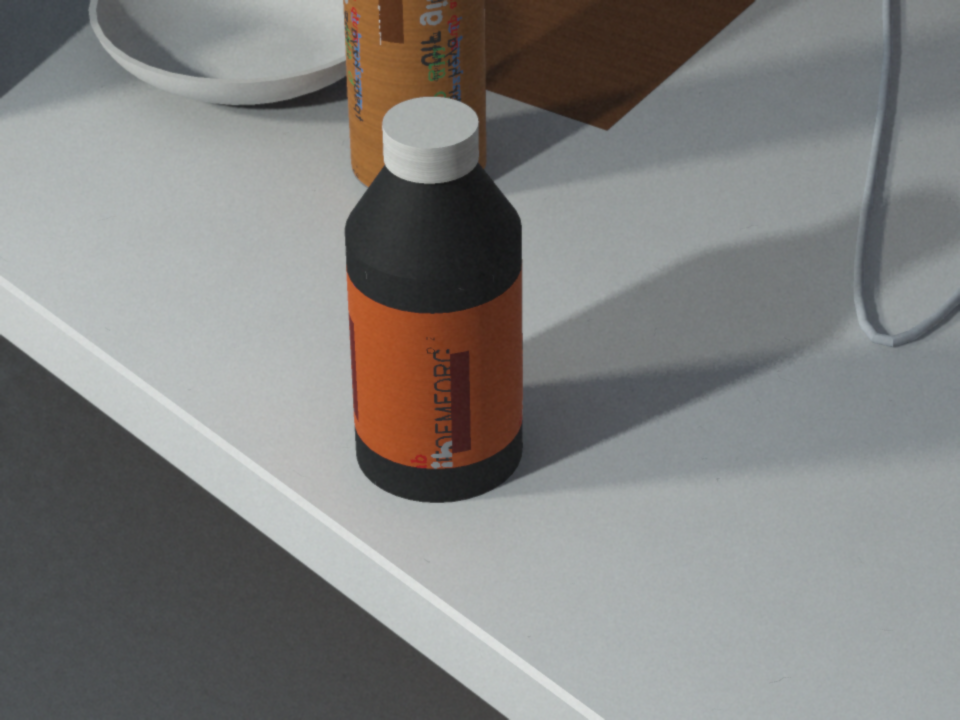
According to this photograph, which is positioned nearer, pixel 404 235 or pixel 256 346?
pixel 404 235

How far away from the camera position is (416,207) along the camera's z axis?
84.5 centimetres

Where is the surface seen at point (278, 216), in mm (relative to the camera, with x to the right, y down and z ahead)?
(-77, -55, 1038)

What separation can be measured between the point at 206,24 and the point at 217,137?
83 mm

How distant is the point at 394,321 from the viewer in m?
0.860

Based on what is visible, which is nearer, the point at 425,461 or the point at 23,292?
the point at 425,461

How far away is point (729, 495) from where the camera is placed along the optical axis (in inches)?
35.59

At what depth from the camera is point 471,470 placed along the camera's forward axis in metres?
0.897

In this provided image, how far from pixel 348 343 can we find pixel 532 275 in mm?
78

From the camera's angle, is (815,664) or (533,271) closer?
(815,664)

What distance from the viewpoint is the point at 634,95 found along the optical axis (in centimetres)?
110.5

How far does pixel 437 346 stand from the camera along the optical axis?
86.3 cm

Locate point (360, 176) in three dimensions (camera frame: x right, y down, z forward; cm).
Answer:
(-4.6, -7.1, 104.6)

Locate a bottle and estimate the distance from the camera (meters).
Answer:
(435,312), 0.854 meters

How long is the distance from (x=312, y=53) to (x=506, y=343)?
0.947 ft

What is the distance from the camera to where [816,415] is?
0.937 metres

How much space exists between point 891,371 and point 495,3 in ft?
0.972

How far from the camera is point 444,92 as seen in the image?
1.012 metres
